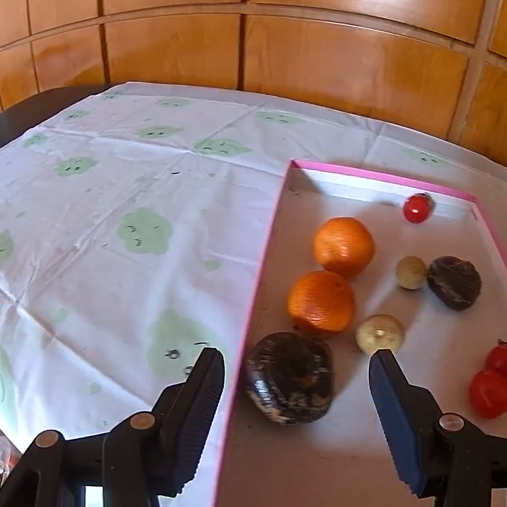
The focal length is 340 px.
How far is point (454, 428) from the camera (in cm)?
7.1
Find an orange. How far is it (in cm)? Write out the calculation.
Location: (342, 243)
Edge pixels: (322, 225), (364, 267)
Size in the image = sqrt((364 - 322)^2 + (267 - 225)^2) = 59 px
True size ≈ 3.9 cm
Depth = focal length * true size / size in the image = 340 * 3.9 / 59 = 22.5 cm
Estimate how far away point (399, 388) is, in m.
0.090
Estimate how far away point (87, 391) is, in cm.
16.1
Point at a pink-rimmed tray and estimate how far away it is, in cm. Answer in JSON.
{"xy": [311, 502], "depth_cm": 13.4}
